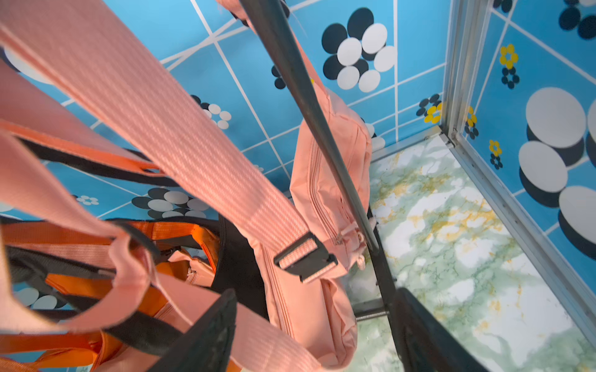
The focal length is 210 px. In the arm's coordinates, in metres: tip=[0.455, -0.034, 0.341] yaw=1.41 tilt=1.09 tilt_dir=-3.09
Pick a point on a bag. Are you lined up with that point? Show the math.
Bag: at (100, 66)
Where the gripper would land, going straight down: (384, 323)
Error right in the picture ≈ -0.058 m
Error up in the picture ≈ 0.072 m
Picture right, in the arm's axes = (cos(yaw), sin(yaw)) = (cos(1.41), sin(1.41)) = (0.160, 0.987)
Picture up, in the arm's axes = (-sin(yaw), cos(yaw)) = (-0.987, 0.160)
Move = error right × picture right + error up × picture up = -0.058 × (0.160, 0.987) + 0.072 × (-0.987, 0.160) = (-0.080, -0.046) m
Goal = tip + move = (0.455, -0.034) + (-0.080, -0.046) = (0.375, -0.080) m
Distance to move = √((-0.080)² + (-0.046)²) = 0.092 m
Lined up (within 0.02 m)? 0.092 ≥ 0.02, so no
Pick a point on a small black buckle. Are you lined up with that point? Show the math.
Small black buckle: at (311, 264)
Where the gripper would land, going straight down: (384, 323)
Error right in the picture ≈ -0.039 m
Error up in the picture ≈ 0.039 m
Picture right, in the arm's axes = (cos(yaw), sin(yaw)) = (cos(1.41), sin(1.41)) = (0.160, 0.987)
Picture up, in the arm's axes = (-sin(yaw), cos(yaw)) = (-0.987, 0.160)
Move = error right × picture right + error up × picture up = -0.039 × (0.160, 0.987) + 0.039 × (-0.987, 0.160) = (-0.045, -0.032) m
Goal = tip + move = (0.455, -0.034) + (-0.045, -0.032) = (0.410, -0.066) m
Distance to move = √((-0.045)² + (-0.032)²) = 0.055 m
Lined up (within 0.02 m)? 0.055 ≥ 0.02, so no
